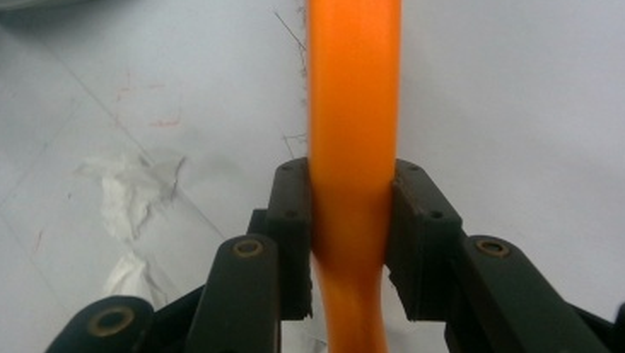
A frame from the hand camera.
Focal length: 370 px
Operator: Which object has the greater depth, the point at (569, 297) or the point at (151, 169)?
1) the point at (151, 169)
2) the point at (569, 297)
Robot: 1
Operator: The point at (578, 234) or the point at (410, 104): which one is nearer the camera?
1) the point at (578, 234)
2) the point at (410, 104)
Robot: 1
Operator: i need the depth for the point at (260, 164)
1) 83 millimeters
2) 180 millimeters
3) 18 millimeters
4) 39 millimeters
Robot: 2
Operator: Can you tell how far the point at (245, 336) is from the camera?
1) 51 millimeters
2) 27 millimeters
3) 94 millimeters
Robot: 1
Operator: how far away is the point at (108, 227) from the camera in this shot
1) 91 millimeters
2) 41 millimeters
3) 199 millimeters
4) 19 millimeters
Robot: 3
